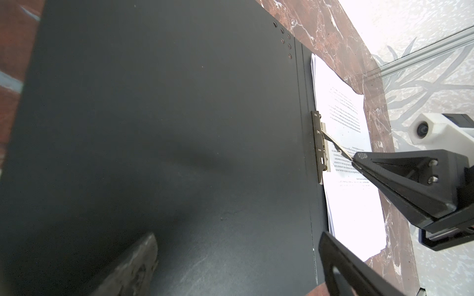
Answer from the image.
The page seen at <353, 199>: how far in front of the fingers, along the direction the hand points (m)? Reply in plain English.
Along the tool axis, the page seen at <353, 199> sits beyond the tool tip by 0.146 meters.
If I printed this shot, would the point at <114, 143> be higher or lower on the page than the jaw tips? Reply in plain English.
The point at <114, 143> is higher in the shot.
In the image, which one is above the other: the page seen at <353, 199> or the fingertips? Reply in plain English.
The page seen at <353, 199> appears above the fingertips in the image.
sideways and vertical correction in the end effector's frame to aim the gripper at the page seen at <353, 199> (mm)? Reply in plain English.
The sideways and vertical offset from the gripper's axis to the page seen at <353, 199> is 197 millimeters to the right and 110 millimeters down.
